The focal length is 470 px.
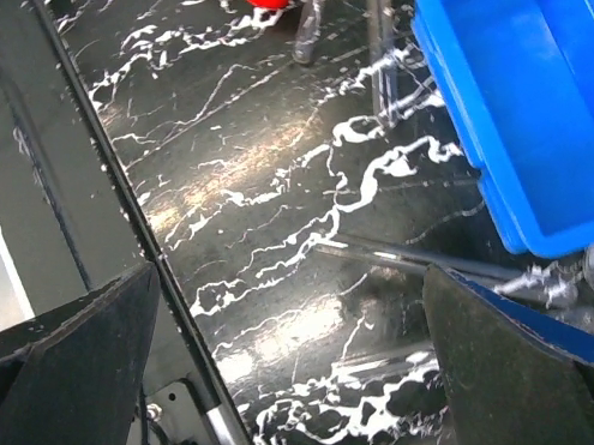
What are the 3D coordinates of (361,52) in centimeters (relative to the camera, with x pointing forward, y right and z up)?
(36.6, 5.1, 13.4)

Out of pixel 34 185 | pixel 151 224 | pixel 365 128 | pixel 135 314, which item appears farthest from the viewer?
pixel 34 185

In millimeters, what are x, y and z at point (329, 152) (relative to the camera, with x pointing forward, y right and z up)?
(365, 25, 54)

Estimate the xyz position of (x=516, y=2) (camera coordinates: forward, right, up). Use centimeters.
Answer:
(33.5, 15.9, 15.9)

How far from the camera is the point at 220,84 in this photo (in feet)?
1.286

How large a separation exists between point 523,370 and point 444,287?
45 millimetres

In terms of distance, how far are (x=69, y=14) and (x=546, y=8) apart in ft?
1.338

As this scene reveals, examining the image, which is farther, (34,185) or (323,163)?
(34,185)

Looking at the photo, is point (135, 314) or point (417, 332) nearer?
point (135, 314)

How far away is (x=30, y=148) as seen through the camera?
0.429 meters

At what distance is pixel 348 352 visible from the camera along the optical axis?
34.8cm

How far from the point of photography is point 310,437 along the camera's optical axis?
35.0 centimetres

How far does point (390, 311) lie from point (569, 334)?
259mm

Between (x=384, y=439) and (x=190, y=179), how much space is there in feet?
0.820

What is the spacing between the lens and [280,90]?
37.9 cm

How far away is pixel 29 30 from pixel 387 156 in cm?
36.3

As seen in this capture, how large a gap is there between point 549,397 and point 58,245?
16.47 inches

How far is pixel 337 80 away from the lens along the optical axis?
368 millimetres

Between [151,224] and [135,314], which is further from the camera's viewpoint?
[151,224]

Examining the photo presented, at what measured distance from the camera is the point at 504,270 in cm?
32.8

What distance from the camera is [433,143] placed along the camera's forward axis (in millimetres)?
347

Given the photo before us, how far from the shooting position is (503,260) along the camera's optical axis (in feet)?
1.080

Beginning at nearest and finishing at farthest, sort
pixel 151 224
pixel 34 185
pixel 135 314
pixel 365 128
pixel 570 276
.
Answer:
pixel 135 314, pixel 570 276, pixel 365 128, pixel 151 224, pixel 34 185
